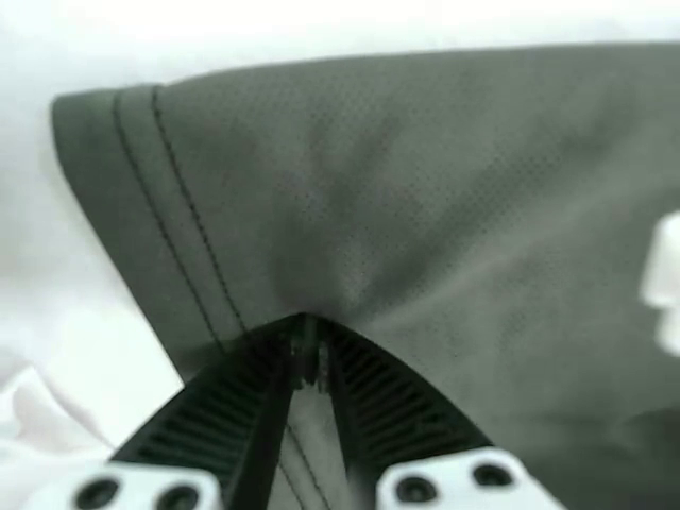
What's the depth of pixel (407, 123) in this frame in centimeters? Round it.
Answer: Approximately 9 cm.
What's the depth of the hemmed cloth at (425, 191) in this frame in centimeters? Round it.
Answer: Approximately 9 cm.
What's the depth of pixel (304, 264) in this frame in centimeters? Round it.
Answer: Approximately 10 cm.
